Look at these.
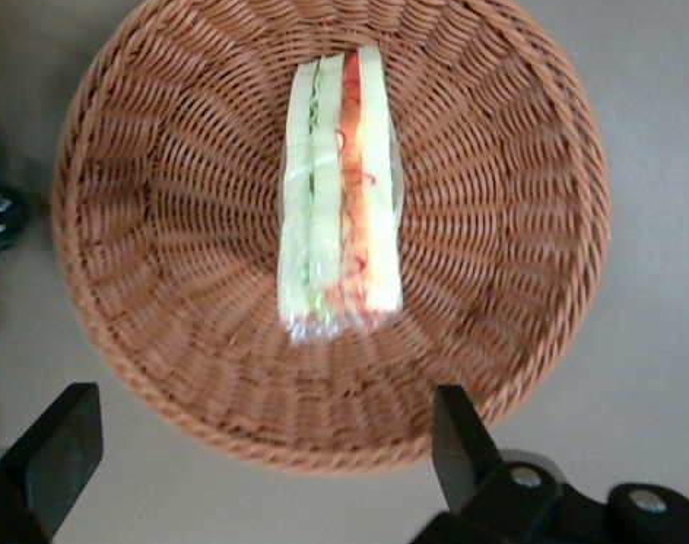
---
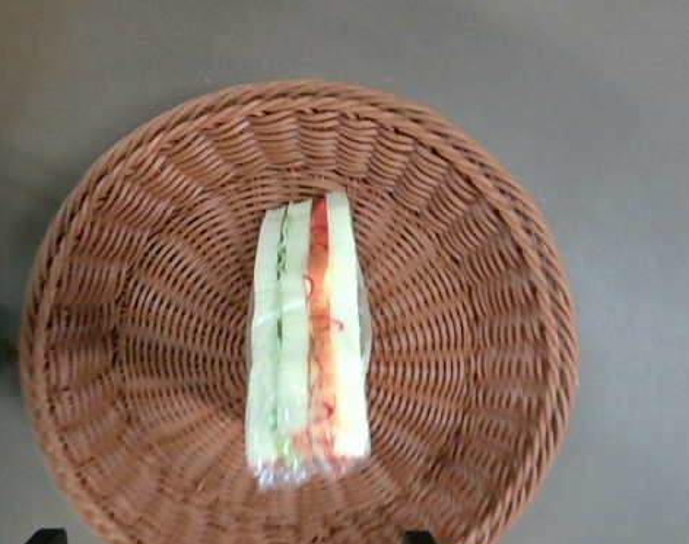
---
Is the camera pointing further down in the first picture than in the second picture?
yes

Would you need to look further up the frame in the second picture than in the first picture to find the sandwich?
no

